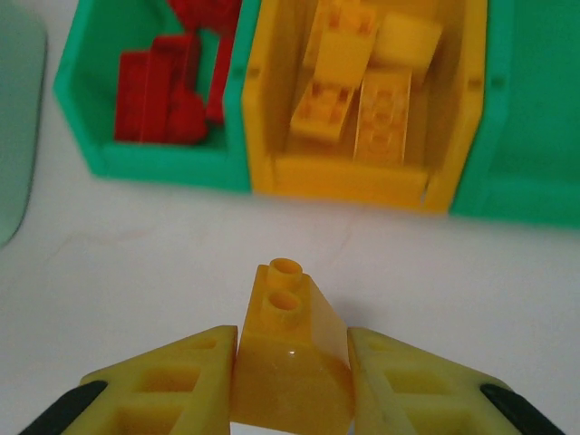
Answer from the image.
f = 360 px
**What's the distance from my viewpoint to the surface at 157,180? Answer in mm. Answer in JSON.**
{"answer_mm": 247}

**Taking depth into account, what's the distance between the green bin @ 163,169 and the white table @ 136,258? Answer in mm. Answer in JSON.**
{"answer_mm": 76}

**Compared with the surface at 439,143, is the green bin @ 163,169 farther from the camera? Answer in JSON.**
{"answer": true}

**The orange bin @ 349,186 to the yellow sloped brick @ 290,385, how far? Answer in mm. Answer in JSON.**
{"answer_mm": 147}

